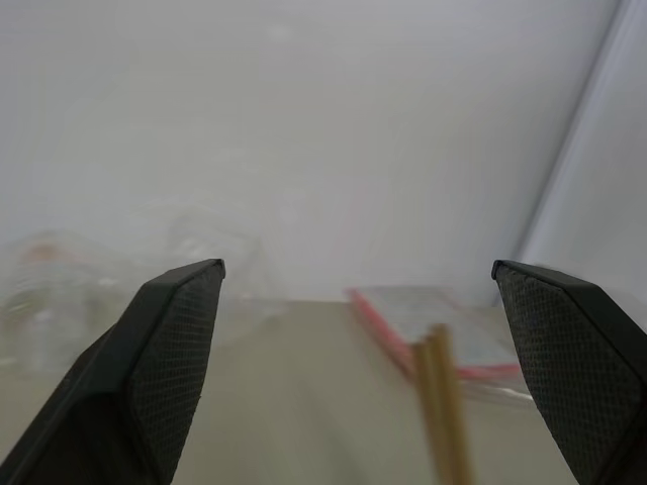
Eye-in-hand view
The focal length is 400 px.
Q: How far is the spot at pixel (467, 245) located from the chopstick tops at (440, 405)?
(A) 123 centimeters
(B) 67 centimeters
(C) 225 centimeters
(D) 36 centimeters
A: B
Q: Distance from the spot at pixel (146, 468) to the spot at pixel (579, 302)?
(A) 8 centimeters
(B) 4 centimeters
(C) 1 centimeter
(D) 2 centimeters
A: A
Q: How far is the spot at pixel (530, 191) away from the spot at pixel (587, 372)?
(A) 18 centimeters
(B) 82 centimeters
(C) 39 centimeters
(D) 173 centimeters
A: B
